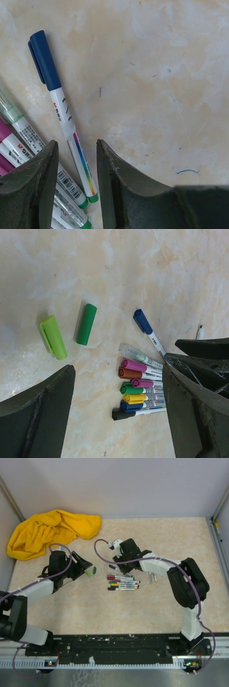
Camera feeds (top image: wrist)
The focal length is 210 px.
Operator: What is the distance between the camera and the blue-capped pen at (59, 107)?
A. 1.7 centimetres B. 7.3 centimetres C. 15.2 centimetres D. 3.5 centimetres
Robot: C. 15.2 centimetres
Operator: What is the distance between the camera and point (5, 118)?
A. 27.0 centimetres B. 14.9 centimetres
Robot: B. 14.9 centimetres
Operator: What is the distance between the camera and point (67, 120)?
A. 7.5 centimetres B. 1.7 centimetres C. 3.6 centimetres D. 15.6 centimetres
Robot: D. 15.6 centimetres
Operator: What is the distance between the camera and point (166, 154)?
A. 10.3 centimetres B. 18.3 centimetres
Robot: B. 18.3 centimetres
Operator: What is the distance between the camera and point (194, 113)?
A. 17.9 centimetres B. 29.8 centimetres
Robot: A. 17.9 centimetres
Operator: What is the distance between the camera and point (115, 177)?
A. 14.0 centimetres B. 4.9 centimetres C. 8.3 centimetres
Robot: C. 8.3 centimetres
